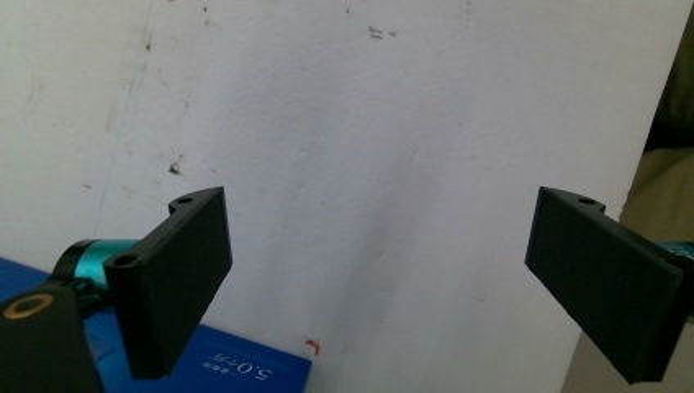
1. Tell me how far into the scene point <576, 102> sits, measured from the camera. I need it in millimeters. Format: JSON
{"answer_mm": 198}
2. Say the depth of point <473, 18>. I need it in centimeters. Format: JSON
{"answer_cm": 20.0}
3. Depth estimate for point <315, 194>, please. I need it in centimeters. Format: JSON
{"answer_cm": 21.0}
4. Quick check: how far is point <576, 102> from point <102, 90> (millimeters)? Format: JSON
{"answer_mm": 281}
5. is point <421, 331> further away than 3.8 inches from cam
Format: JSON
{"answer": true}
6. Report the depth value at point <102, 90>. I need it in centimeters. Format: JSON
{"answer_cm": 21.7}
